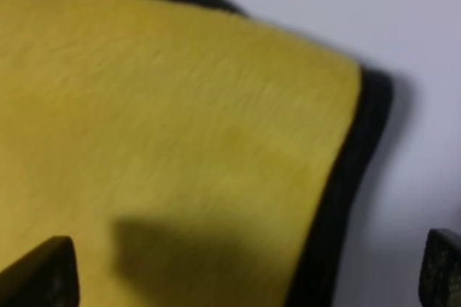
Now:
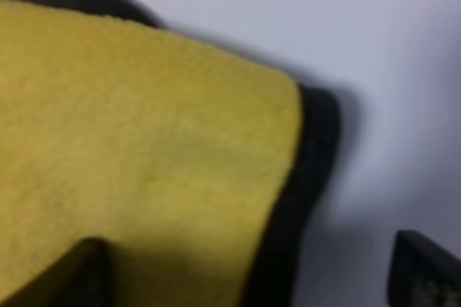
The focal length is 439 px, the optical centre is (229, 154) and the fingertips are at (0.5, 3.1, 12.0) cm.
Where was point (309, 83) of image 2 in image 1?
[370, 66]
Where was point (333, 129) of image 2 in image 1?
[385, 103]
